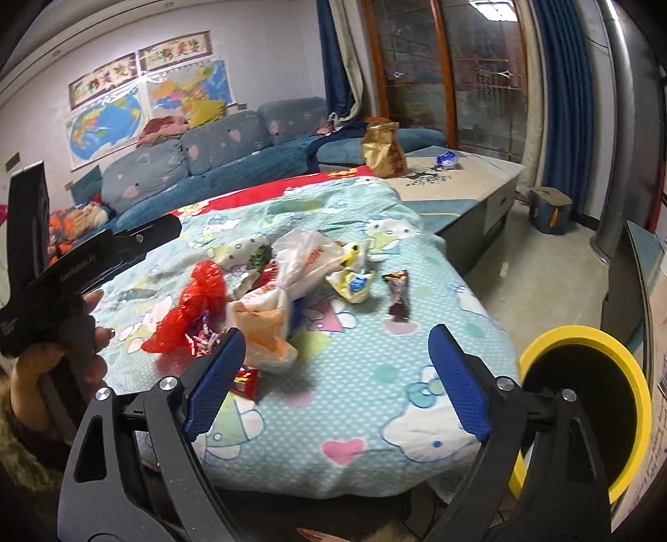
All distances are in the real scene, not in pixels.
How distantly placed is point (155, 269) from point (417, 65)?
2.745 metres

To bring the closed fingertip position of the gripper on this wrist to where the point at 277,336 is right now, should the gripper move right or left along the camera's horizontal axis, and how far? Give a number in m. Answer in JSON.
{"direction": "left", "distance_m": 0.049}

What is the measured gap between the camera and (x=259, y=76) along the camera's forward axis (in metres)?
2.445

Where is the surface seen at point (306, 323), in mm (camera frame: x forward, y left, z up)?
(266, 29, -60)

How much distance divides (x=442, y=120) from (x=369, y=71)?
949 mm

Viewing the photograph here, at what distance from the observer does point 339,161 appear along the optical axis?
1881 millimetres

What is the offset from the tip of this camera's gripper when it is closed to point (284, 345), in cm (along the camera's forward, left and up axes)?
(7.9, 4.2, -3.0)

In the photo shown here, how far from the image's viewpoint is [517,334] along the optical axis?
78.2 cm

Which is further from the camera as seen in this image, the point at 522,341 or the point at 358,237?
the point at 522,341

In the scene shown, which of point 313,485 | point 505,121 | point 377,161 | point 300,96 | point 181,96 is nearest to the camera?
point 313,485

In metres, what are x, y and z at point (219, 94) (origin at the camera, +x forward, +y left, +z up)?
(2.267, 1.317, 1.980)

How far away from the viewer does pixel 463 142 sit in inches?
81.46

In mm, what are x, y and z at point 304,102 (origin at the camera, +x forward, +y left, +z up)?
(2686, 351, 2000)

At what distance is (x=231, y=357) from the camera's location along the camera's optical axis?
0.097 meters

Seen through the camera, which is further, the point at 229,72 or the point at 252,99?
the point at 252,99

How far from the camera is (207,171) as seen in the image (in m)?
2.140

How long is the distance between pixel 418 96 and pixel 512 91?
3.328 feet

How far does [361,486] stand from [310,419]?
0.073m

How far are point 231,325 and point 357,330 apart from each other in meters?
0.119

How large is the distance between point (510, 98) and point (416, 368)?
7.936ft

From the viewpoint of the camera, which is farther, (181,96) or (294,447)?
(181,96)

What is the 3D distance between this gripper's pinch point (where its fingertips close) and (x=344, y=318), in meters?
0.136

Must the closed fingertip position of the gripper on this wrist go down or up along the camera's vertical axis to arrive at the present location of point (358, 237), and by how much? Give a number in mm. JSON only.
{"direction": "up", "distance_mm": 80}

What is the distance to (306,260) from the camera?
28.2 cm

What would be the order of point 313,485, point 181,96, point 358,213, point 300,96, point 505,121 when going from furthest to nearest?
point 300,96, point 181,96, point 505,121, point 358,213, point 313,485

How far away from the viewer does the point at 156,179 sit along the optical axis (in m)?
1.943

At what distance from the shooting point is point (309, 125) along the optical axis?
274.0 cm
